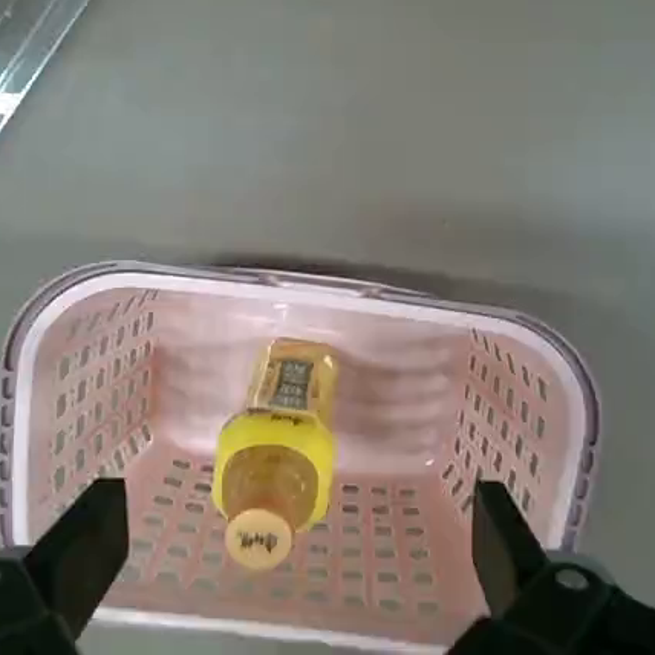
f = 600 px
Q: How far is the pink basket at pixel 43,381 beyond where the jaws currently end, along the gripper axis? Answer in a sentence.
A: The along-axis distance from the fingertips to the pink basket at pixel 43,381 works out to 14.0 cm.
Q: how far from the yellow drink at pixel 274,443 are the gripper tips right now
Answer in a sentence.
A: Measured at the fingertips, my distance to the yellow drink at pixel 274,443 is 13.8 cm.
Q: what's the side-to-side gap from the fingers to the pink basket at pixel 43,381
Answer in a sentence.
A: To be in line with the pink basket at pixel 43,381, the fingertips should slide 14.1 cm to the left.
